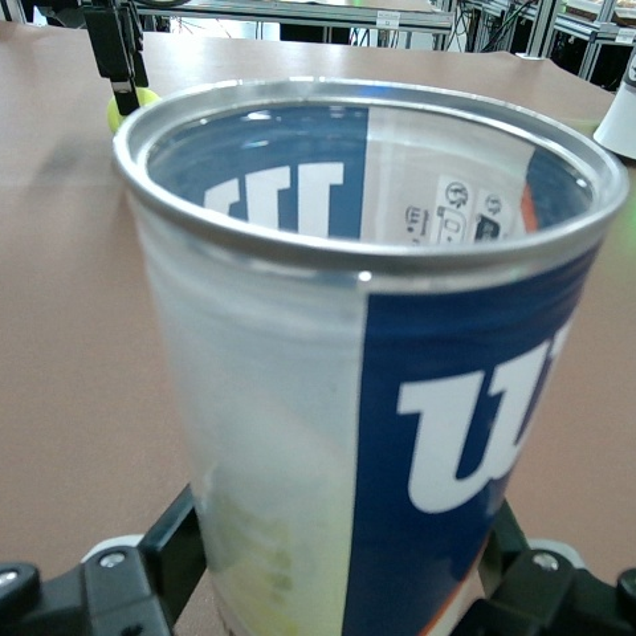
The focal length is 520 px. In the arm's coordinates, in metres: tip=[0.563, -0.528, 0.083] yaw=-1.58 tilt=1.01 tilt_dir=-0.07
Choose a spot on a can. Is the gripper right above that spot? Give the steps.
Can: pixel (370, 251)
Going straight down, the gripper lands at: (336, 627)
Error right in the picture ≈ 0.000 m
Error up in the picture ≈ -0.033 m (measured in the arm's xy plane; from this camera angle, the point appears above the landing spot)
Picture right, in the arm's axes = (cos(yaw), sin(yaw)) = (cos(-1.58), sin(-1.58)) = (-0.009, -1.000)
Picture up, in the arm's axes = (-sin(yaw), cos(yaw)) = (1.000, -0.009)
Move = error right × picture right + error up × picture up = 0.000 × (-0.009, -1.000) + (-0.033) × (1.000, -0.009) = (-0.033, 0.000) m
New position = tip + move = (0.563, -0.528) + (-0.033, 0.000) = (0.530, -0.528) m
Distance to move = √((-0.033)² + 0.000²) = 0.033 m
Lined up (within 0.02 m)? 0.033 ≥ 0.02, so no
